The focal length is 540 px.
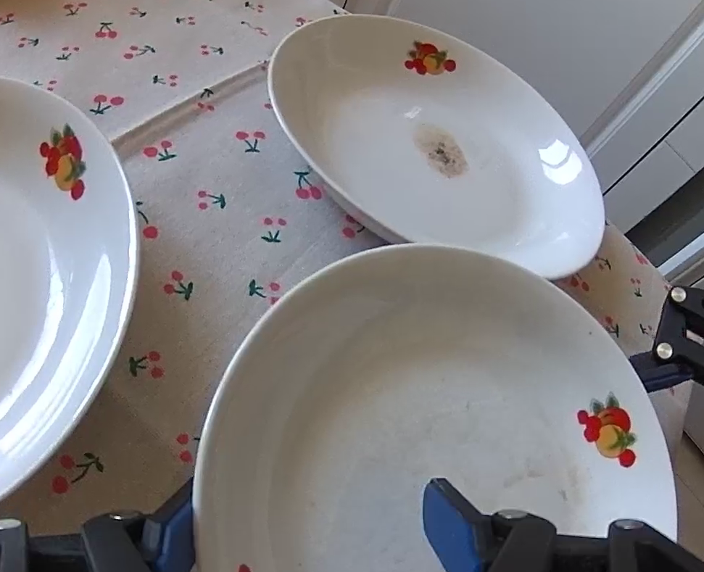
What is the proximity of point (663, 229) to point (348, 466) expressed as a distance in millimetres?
907

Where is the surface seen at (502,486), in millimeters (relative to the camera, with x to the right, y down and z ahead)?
(52, 67, 170)

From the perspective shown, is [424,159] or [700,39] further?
[700,39]

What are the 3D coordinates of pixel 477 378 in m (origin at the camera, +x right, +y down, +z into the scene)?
(0.044, 0.031, 0.183)

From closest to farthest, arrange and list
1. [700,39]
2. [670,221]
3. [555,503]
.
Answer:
[555,503], [700,39], [670,221]

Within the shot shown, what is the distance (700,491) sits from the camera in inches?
38.76

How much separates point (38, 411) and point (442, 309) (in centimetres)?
13.0

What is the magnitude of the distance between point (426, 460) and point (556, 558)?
8.1 cm

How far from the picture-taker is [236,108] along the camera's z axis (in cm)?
25.1

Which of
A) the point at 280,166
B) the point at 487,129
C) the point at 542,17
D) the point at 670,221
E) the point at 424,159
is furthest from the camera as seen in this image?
the point at 670,221

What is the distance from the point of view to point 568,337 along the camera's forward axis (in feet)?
0.594

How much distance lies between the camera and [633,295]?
29.0 centimetres

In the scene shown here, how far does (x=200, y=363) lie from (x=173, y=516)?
0.258ft

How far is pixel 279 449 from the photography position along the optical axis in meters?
0.147

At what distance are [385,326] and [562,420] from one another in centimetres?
7.7

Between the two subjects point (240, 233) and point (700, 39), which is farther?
point (700, 39)

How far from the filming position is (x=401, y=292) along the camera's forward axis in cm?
17.1

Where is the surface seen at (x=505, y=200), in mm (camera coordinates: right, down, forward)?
(81, -46, 276)

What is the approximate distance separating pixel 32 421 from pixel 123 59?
197 mm

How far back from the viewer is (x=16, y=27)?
0.236 meters

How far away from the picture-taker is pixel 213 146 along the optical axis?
9.13 inches

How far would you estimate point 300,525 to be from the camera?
0.141 metres

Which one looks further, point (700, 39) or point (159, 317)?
point (700, 39)
